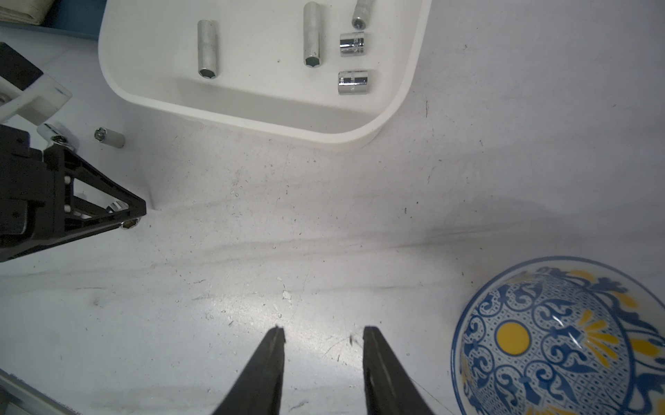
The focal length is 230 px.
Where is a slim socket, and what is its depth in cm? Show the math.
Position in the image: (206, 26)
Edges: (207, 20), (208, 78)
Apparent span = √((208 − 207)² + (78 − 20)²) = 58 px
True span ≈ 5.5 cm
Depth = focal length × true span / apparent span = 230 × 5.5 / 58 = 21.8 cm
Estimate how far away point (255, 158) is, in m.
0.23
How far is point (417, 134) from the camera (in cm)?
20.5
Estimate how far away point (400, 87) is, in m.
0.14
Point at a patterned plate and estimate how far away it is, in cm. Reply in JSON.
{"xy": [559, 342], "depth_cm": 16.8}
